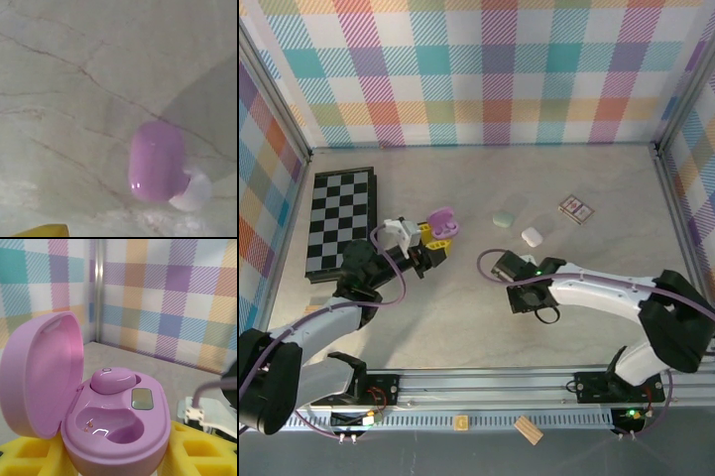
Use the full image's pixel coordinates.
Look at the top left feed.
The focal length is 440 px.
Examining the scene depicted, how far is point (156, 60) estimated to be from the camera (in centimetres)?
11.7

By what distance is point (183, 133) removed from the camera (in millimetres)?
122

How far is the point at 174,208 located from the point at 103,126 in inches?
1.24

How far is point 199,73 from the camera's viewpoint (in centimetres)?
11.8

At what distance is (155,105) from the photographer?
0.395 feet

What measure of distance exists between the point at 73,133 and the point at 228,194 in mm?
48

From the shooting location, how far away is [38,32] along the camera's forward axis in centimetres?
11.6

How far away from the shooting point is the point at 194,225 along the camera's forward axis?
12.8 centimetres

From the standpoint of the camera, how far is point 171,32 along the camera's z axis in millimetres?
115

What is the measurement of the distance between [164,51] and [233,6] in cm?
2.2

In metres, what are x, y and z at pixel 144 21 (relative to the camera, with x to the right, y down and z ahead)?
(0.007, -0.026, 0.115)

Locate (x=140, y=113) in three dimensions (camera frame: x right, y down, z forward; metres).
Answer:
(0.006, -0.001, 0.121)

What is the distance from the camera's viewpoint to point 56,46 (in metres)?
0.117

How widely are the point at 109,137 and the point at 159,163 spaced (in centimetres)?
1.7

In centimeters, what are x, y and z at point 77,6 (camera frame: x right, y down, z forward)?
(-1.1, -3.0, 11.4)

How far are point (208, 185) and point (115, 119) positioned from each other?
3.1 centimetres

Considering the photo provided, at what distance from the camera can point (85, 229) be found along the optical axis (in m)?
0.130

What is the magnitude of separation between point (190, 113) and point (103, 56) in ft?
0.094
